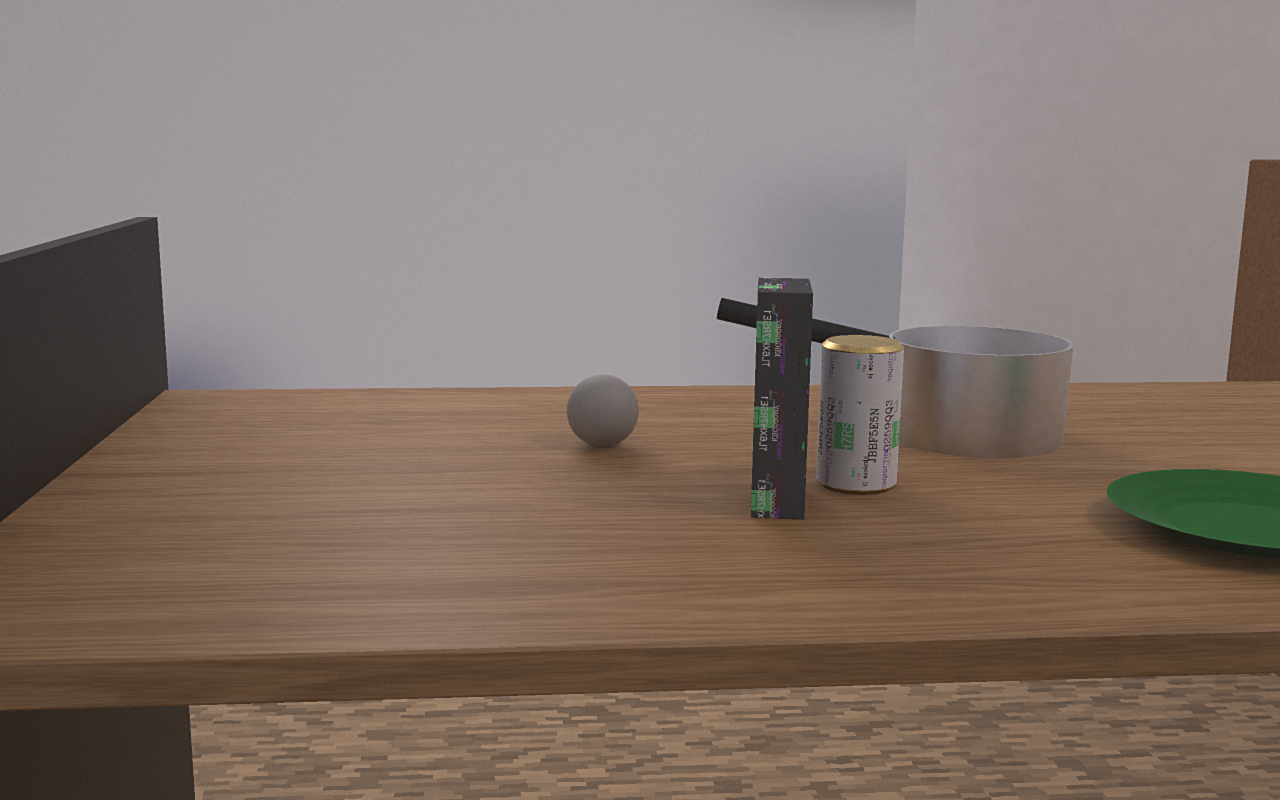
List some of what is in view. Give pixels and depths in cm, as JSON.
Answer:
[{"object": "can", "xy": [859, 414], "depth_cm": 105.8}, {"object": "box", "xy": [781, 397], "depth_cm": 98.9}]

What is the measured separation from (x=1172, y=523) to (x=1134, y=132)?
418.8 cm

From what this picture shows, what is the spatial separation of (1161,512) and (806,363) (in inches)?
11.90

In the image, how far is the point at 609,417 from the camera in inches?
46.69

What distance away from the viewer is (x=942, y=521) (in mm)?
1007

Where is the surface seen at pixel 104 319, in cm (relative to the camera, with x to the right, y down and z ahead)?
(-49.9, -7.5, 123.2)

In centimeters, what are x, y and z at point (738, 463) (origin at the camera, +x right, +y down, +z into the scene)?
(8.7, 5.6, 116.8)

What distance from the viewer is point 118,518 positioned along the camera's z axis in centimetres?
99.1

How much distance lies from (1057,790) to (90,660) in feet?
6.77

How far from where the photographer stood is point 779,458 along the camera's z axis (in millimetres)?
999

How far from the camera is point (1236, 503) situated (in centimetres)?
105.0

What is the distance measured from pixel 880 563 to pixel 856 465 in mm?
167

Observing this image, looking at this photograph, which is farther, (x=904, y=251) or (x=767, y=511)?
(x=904, y=251)

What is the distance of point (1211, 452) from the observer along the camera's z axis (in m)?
1.23

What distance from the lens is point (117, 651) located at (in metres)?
0.75

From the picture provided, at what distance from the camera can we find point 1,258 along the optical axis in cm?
101.2

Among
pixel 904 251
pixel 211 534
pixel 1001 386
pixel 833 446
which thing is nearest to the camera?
pixel 211 534

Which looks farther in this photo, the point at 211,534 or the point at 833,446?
the point at 833,446
